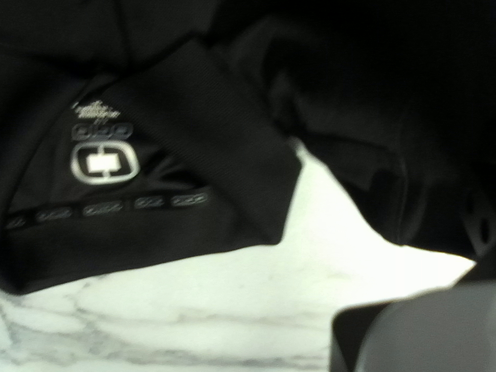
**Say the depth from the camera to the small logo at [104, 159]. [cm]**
Close to 30 centimeters.

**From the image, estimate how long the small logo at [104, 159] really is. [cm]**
Estimated 4 centimeters.

